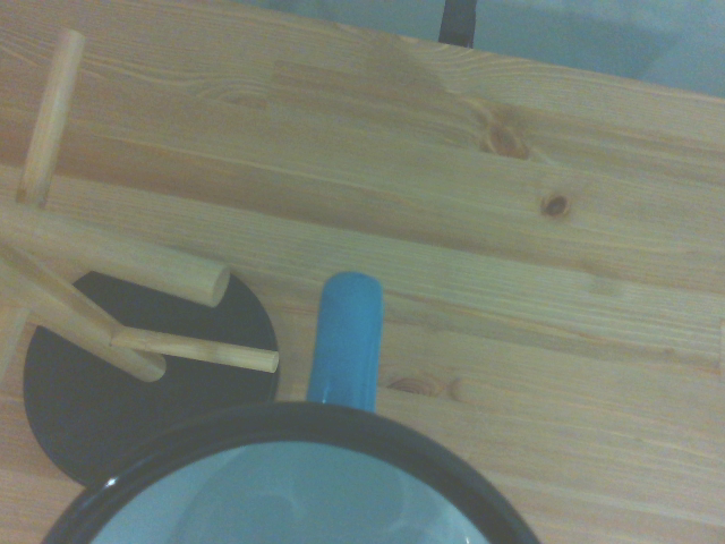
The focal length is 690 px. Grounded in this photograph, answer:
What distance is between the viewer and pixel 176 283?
0.141 meters

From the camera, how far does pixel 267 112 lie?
19.93 inches

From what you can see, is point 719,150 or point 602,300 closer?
point 602,300

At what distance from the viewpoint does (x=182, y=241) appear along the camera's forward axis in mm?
475

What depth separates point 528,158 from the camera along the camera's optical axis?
0.505m

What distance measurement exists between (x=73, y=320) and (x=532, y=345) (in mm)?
299

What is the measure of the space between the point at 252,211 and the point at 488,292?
17.5 cm

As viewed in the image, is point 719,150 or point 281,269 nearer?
point 281,269

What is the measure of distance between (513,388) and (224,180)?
0.246 metres

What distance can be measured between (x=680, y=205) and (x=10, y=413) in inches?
18.62

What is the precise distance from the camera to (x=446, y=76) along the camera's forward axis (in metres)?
0.521

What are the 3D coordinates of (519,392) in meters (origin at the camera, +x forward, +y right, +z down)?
(0.454, 0.103, 0.080)

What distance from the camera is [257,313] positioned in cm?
45.2

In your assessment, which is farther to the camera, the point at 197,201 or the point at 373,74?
the point at 373,74

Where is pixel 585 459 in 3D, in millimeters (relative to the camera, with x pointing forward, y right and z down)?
(443, 143, 120)

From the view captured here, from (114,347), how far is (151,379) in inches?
3.88

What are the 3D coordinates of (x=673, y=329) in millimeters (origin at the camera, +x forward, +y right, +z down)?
(470, 211, 39)

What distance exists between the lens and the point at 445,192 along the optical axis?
49.5 centimetres

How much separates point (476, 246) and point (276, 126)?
0.555ft

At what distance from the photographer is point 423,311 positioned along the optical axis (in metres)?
0.468

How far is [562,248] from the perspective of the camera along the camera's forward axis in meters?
0.486
